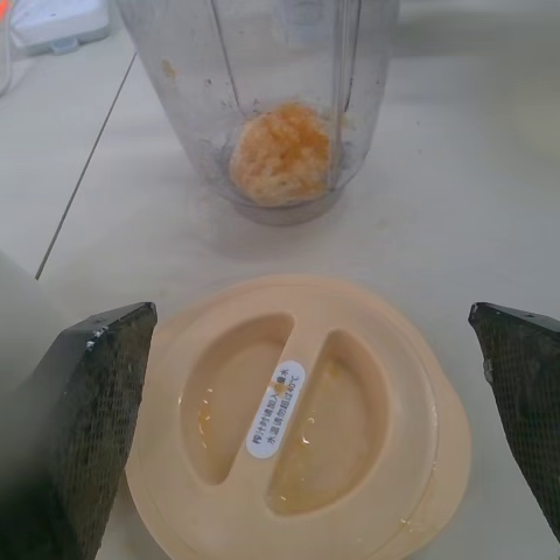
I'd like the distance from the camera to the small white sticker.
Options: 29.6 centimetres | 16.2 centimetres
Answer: 16.2 centimetres
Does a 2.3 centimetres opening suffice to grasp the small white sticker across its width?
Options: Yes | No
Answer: Yes
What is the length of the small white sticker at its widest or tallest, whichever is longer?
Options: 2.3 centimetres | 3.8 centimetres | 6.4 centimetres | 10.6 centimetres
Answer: 3.8 centimetres
